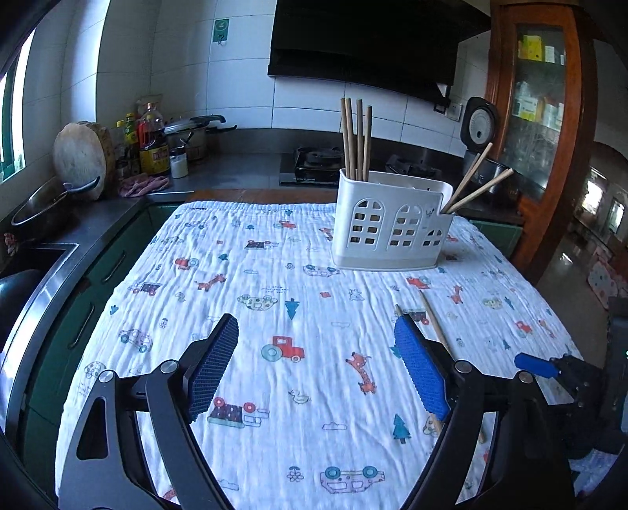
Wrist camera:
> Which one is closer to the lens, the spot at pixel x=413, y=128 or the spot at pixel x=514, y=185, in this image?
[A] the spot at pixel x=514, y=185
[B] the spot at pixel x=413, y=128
A
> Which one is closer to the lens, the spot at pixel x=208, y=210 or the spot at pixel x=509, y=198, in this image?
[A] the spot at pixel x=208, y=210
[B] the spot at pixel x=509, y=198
A
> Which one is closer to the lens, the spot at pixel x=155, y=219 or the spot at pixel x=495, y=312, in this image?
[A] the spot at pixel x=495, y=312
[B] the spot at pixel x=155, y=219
A
